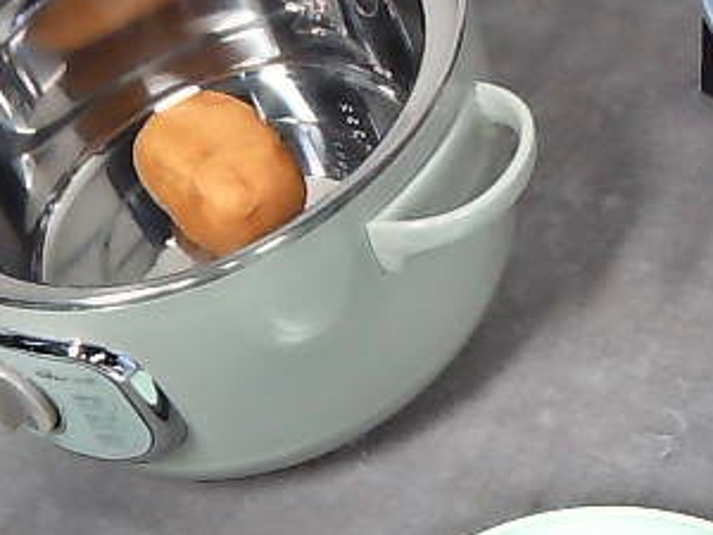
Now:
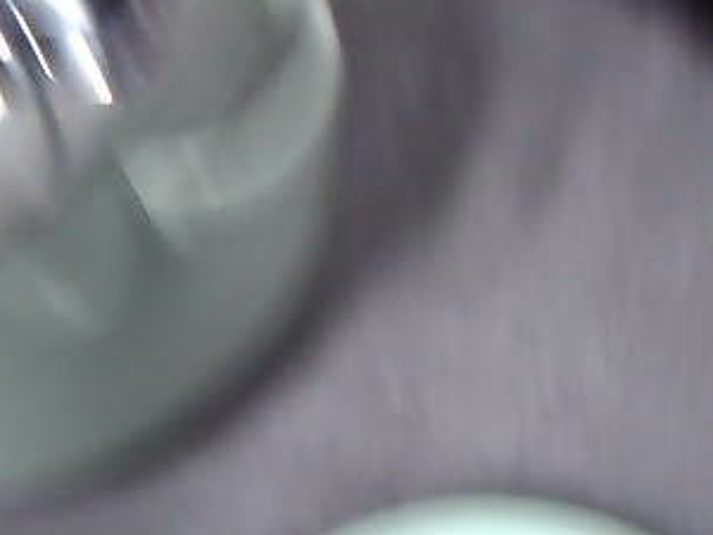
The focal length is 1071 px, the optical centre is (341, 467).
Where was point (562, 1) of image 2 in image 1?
[707, 139]
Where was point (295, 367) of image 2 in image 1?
[464, 400]
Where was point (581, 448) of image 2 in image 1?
[706, 477]
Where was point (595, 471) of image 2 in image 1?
out of view
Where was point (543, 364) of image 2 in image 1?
[676, 411]
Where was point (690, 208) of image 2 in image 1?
out of view
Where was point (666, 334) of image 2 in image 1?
out of view
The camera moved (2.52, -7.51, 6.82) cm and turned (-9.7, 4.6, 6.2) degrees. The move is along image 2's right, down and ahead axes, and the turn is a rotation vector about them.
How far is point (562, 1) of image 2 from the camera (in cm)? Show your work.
In image 1: (707, 139)
Lens distortion: small
With the camera's turn undone = (707, 139) rotated by (9.7, -4.6, -6.2) degrees = (587, -98)
Disparity in y = -98 − 1 = -99 px
Pixels from centre = -98 − 467 = -565 px
Depth = (focal length × move down − pixels from centre × move ahead) ÷ disparity = (1071 × (-7.51) − (-565) × 6.82) ÷ (-99) = (-8043.21 − (-3853.3)) ÷ (-99) = -4189.91 ÷ (-99) = 42.3 cm
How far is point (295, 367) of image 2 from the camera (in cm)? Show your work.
In image 1: (464, 400)
Lens distortion: small
With the camera's turn undone = (464, 400) rotated by (9.7, -4.6, -6.2) degrees = (361, 207)
Disparity in y = 207 − 367 = -160 px
Pixels from centre = 207 − 467 = -260 px
Depth = (focal length × move down − pixels from centre × move ahead) ÷ disparity = (1071 × (-7.51) − (-260) × 6.82) ÷ (-160) = (-8043.21 − (-1773.2)) ÷ (-160) = -6270.01 ÷ (-160) = 39.2 cm
